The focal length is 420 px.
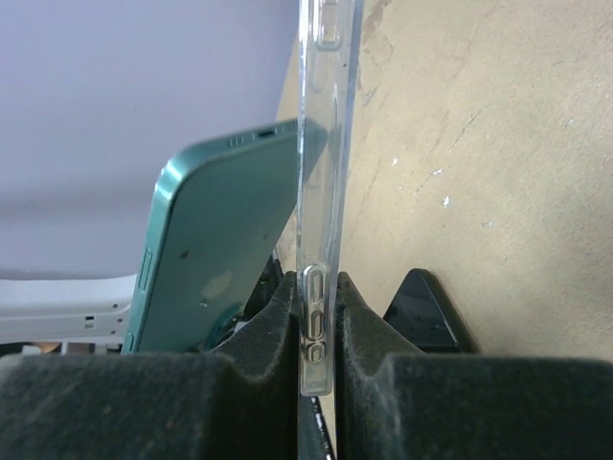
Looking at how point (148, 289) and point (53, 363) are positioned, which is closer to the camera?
point (53, 363)

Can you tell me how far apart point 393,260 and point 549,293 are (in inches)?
4.97

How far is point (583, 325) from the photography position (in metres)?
0.15

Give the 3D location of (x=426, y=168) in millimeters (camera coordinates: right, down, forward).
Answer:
(76, -39, 259)

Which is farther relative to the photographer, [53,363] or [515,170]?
[515,170]

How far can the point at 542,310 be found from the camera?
16.7 centimetres

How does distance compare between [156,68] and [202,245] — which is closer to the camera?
[202,245]

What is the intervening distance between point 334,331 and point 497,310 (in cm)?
13.0

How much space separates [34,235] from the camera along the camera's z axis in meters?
0.74

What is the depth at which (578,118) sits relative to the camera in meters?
0.16

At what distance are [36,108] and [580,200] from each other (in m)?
0.71

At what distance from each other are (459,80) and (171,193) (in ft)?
0.66

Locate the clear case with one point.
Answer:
(328, 144)

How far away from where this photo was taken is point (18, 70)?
0.60 meters

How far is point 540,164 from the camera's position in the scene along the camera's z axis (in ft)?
0.58

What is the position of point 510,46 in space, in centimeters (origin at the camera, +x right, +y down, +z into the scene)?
(10.1, -9.1, 20.2)

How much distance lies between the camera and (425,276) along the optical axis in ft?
0.77

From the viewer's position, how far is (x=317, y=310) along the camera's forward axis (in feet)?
0.33
